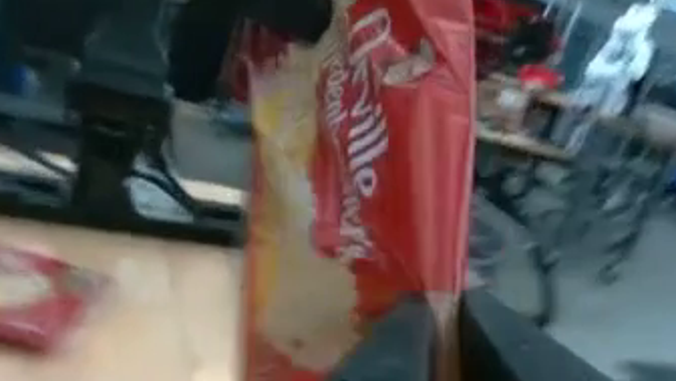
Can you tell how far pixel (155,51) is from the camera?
Pixel (155,51) sits about 56.5 cm away.
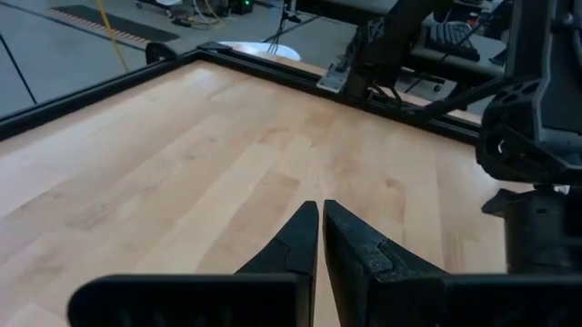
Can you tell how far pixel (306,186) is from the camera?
Pixel (306,186) sits about 38.8 cm away.
